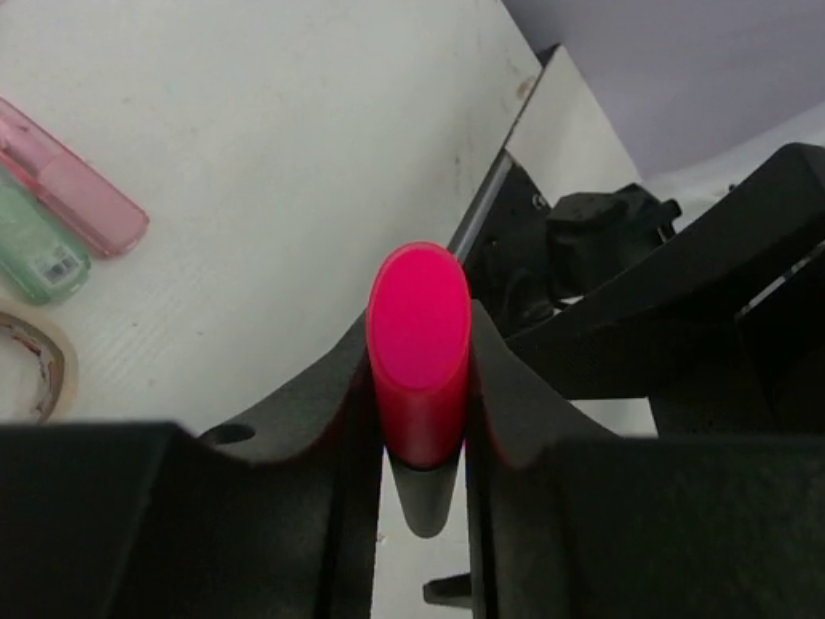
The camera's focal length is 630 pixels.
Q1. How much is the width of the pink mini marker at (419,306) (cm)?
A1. Somewhere near 1.4 centimetres.

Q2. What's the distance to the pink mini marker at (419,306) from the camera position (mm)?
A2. Roughly 91 millimetres from the viewpoint.

